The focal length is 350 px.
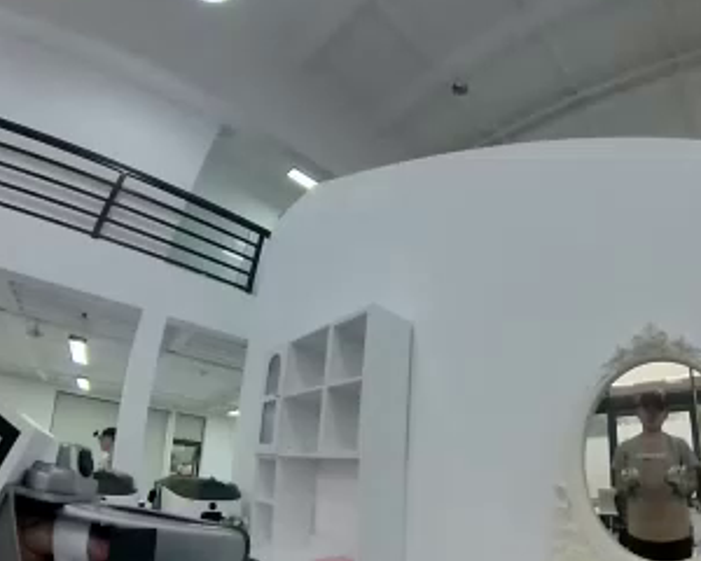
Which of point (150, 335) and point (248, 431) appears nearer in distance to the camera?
point (248, 431)

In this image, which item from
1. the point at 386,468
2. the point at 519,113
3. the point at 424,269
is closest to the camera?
the point at 386,468

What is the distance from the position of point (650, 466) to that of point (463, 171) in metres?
1.633

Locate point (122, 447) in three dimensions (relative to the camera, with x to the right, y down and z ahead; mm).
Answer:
(-1812, 1132, 2379)

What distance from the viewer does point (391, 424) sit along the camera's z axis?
4.503ft

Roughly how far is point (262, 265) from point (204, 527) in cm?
370.5

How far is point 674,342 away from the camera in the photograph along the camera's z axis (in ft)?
2.338

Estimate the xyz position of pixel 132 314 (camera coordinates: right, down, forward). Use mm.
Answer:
(-1884, 195, 2967)

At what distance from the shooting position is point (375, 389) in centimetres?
139.2

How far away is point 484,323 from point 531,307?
20.6cm

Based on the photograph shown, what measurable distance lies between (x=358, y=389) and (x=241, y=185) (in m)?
4.139

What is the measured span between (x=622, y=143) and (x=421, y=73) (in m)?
3.979

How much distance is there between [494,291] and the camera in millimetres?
1357

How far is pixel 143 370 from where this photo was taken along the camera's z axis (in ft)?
8.954

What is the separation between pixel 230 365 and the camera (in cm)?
405.2

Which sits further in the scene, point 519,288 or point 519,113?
point 519,113

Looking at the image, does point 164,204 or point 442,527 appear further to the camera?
point 164,204

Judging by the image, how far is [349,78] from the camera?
4710 mm

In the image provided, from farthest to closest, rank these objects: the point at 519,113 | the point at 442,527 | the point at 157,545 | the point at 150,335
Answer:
the point at 519,113
the point at 150,335
the point at 442,527
the point at 157,545

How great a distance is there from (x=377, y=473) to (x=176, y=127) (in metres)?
4.572

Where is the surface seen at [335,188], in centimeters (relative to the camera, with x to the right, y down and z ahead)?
(-13.5, -77.3, 310.7)

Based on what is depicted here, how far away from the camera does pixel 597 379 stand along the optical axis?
847 millimetres

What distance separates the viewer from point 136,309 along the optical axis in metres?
2.917
